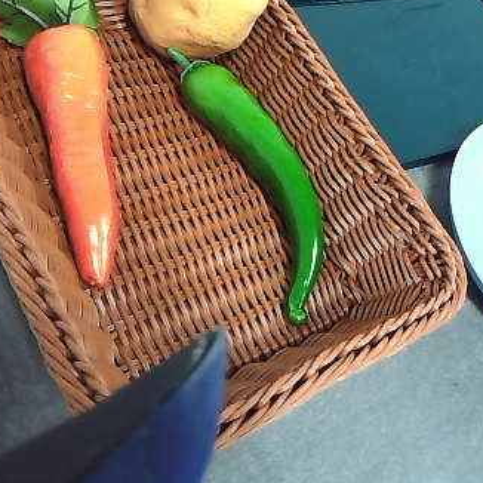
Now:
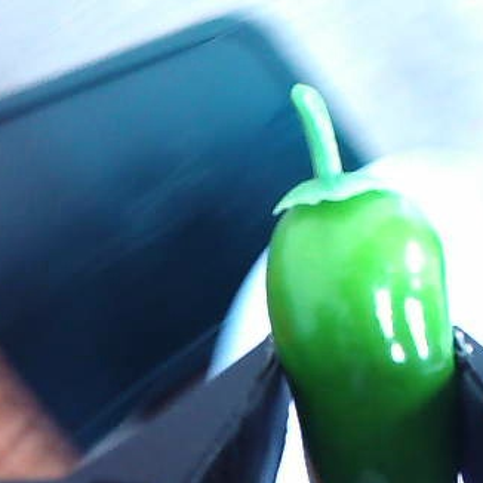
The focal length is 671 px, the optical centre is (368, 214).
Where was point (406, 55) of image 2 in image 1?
out of view
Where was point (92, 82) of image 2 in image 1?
out of view
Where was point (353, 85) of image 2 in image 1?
out of view
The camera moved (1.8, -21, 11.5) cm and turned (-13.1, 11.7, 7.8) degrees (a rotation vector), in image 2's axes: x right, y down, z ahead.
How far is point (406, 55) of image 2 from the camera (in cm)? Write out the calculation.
Same point in image 1: out of view, so can't triangulate
Depth ≈ 48.1 cm
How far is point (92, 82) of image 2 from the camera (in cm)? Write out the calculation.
Same point in image 1: out of view, so can't triangulate
Depth ≈ 35.5 cm
